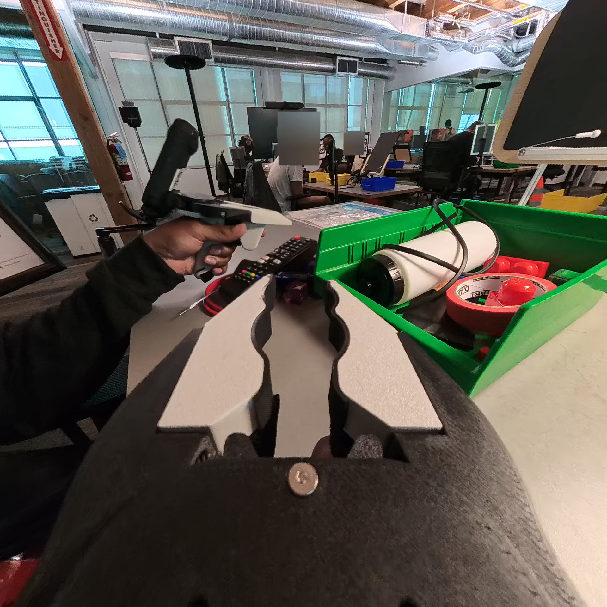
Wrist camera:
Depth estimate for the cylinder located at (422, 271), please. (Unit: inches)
Approximately 11.8 inches.
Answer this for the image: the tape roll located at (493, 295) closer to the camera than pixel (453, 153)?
yes
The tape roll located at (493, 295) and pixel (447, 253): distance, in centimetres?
It comes to 7.5 centimetres.
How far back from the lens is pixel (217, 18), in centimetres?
About 372.1 centimetres from the camera.
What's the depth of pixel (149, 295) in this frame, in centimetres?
Maybe 34.3 centimetres.
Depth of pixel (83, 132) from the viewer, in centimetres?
The depth is 216.6 centimetres.
